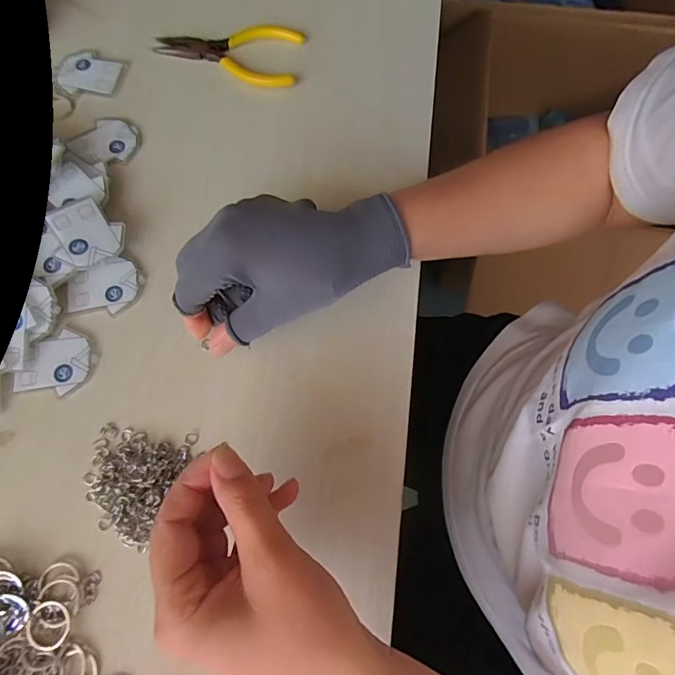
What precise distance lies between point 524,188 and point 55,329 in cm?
33.1

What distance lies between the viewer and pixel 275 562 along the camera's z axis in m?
0.188

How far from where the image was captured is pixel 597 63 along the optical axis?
3.202ft

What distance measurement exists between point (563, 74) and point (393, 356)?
1.006 meters

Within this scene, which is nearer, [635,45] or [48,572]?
[48,572]

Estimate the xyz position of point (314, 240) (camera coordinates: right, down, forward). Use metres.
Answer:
(-0.013, -0.056, 0.256)

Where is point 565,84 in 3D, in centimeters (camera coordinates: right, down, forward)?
(52.1, -57.7, 102.0)

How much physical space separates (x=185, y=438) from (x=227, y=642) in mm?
140

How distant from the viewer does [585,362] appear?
22.0 centimetres

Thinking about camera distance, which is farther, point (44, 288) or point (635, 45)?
point (635, 45)

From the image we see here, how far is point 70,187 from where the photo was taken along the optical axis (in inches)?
13.18

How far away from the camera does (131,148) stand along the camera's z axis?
36.0 centimetres

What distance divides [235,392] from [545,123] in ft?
4.130

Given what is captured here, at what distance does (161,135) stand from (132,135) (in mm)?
22

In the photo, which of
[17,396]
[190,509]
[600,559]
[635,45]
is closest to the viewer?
[600,559]

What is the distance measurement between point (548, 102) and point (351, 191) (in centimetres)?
99.5

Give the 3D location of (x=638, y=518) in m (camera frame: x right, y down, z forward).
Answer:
(0.118, 0.071, 0.176)

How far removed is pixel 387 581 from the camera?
256 millimetres

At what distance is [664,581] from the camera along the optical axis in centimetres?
15.9

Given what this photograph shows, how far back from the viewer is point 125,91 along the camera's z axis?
1.241 ft

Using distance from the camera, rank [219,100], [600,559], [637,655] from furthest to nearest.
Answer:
[219,100] > [600,559] > [637,655]

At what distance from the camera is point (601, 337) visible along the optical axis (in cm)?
21.4
